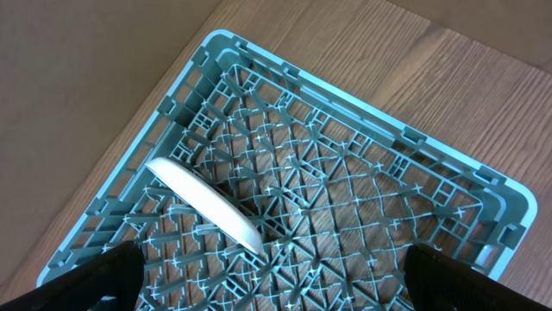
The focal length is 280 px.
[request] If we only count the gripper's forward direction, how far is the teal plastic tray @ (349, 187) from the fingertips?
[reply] 12.1 inches
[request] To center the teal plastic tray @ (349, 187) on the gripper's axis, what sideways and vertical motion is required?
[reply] right 4.6 inches / down 6.2 inches
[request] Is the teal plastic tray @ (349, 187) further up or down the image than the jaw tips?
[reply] up
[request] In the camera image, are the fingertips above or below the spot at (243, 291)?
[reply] above
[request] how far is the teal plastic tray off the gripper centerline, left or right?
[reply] right 4.6 inches
